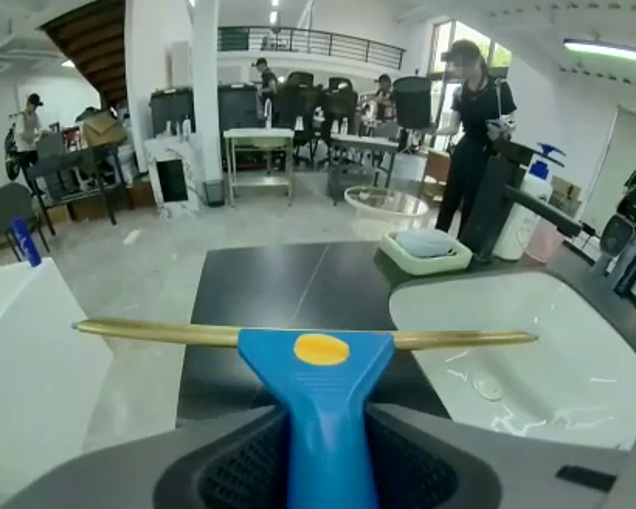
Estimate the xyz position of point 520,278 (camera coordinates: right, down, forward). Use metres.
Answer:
(0.353, 0.030, 0.336)

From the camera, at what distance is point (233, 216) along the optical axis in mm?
2540

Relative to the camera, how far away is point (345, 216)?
2.753m

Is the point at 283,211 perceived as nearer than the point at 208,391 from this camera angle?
No

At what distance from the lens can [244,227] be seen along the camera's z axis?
2.337m

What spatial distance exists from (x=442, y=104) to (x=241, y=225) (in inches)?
318.10

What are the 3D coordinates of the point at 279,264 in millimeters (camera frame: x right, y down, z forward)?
(-48, 12, 296)

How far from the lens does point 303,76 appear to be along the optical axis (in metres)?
2.639

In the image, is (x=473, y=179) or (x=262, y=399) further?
(x=473, y=179)

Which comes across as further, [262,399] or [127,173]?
[127,173]

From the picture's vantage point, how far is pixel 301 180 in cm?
340.0

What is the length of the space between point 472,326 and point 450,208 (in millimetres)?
1890

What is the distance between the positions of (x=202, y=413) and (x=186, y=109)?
338.3 cm

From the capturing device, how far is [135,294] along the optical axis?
1.403 meters

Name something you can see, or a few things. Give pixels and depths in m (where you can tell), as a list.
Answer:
- black counter [279, 287]: 0.258 m
- soap dish [428, 253]: 0.315 m
- white sink [534, 356]: 0.196 m
- squeegee [324, 402]

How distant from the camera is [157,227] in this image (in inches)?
89.09

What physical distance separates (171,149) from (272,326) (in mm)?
2647

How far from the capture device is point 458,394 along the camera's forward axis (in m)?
0.161
